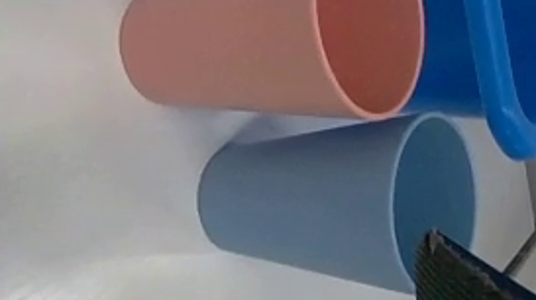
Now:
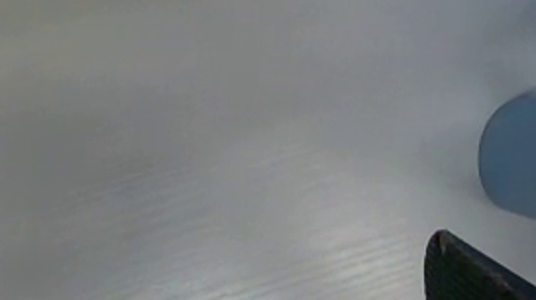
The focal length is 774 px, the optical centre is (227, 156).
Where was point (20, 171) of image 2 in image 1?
out of view
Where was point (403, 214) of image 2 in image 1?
[140, 277]
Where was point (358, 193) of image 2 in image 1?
[93, 271]
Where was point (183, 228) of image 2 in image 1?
out of view
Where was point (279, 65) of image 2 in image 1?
out of view
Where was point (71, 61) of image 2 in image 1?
out of view
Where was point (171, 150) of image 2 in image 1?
out of view
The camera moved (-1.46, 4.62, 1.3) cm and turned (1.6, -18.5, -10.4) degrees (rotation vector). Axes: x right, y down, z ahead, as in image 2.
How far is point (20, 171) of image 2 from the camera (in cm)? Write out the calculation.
Same point in image 1: out of view, so can't triangulate
Depth: about 27.9 cm
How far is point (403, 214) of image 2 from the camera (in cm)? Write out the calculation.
Same point in image 1: (140, 277)
Lens distortion: small
With the camera's turn undone = (140, 277) rotated by (-1.6, 18.5, 10.4) degrees = (368, 306)
Shift in y = 306 - 214 = 92 px
Pixels from centre = 306 - 156 = 150 px
Depth = (focal length * move down - pixels from centre * move ahead) / shift = (774 * 4.62 - 150 * 1.3) / 92 = (3575.88 - 195) / 92 = 3380.88 / 92 = 36.7 cm
